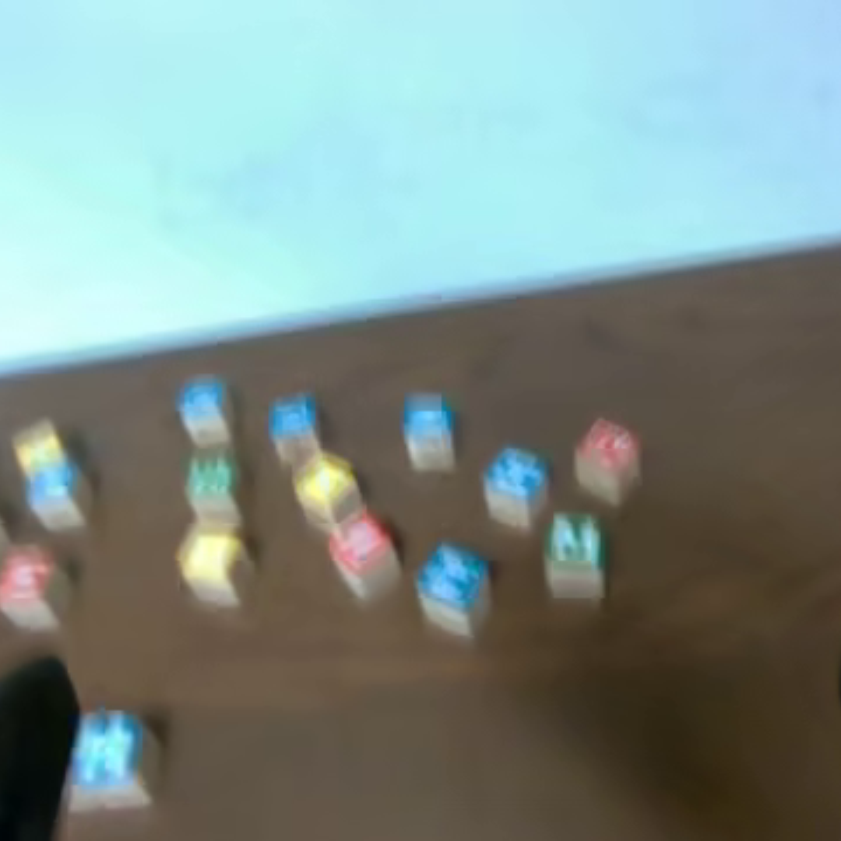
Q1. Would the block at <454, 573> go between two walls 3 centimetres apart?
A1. No

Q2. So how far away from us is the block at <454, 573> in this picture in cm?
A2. Around 42.4 centimetres

